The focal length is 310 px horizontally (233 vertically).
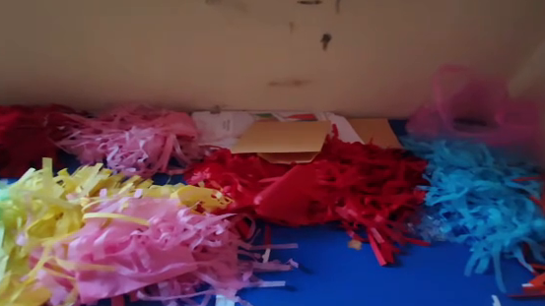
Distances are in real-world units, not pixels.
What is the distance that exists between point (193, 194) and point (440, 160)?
0.41 m

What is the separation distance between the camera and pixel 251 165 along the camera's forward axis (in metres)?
0.51

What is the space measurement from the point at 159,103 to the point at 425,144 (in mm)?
564

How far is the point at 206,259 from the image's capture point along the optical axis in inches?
14.91

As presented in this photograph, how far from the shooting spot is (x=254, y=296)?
1.162 feet

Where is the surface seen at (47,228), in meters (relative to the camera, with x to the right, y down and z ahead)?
(-0.270, 0.122, 0.384)

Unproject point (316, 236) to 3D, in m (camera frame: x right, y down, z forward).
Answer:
(0.064, 0.162, 0.435)

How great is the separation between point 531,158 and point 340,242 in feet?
1.57

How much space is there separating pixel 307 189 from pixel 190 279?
22.6cm

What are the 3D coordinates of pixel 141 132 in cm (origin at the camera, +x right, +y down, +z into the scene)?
(-22.3, -4.4, 56.2)

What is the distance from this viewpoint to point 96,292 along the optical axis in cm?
32.6

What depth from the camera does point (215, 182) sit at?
0.48 m

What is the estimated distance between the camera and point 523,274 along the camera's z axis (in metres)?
0.38

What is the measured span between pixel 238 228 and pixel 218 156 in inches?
7.23

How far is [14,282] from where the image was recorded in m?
0.34

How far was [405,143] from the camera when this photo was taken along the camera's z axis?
616 mm

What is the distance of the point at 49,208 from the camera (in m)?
0.40
